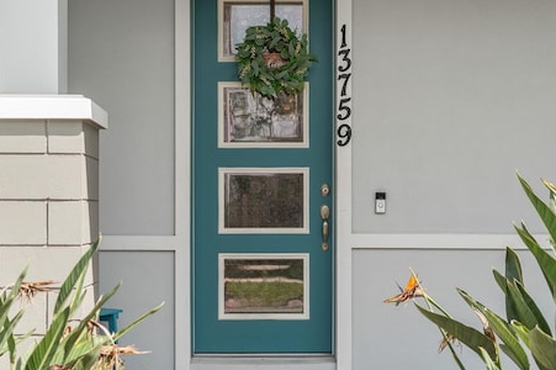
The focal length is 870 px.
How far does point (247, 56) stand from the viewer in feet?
16.8

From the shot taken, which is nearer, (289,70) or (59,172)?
(59,172)

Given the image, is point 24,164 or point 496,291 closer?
point 24,164

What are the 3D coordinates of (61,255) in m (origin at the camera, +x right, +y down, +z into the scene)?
(-0.89, 0.29, 3.54)

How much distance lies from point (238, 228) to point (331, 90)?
995 millimetres

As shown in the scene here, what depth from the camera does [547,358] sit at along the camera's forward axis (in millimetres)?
2497

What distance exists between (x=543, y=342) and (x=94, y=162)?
2212mm

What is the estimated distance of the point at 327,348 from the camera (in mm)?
5236

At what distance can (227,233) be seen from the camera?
205 inches

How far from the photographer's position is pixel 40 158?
3.55m

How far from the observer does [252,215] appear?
5229mm

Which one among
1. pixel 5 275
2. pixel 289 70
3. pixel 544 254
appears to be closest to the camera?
pixel 544 254

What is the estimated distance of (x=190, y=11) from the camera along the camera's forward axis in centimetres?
510

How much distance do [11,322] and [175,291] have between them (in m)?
2.40

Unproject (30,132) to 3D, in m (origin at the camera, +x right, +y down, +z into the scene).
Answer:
(-1.02, -0.22, 3.56)

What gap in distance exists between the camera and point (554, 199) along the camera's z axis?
312cm

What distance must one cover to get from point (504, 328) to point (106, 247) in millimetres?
2919

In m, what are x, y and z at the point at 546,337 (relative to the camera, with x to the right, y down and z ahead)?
(0.74, 0.42, 2.42)

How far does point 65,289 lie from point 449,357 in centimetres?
287

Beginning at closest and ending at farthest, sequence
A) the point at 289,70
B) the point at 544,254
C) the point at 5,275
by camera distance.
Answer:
1. the point at 544,254
2. the point at 5,275
3. the point at 289,70

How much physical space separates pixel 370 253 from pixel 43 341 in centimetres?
280

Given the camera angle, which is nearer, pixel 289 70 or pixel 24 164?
pixel 24 164

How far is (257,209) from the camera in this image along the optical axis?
5.23 meters
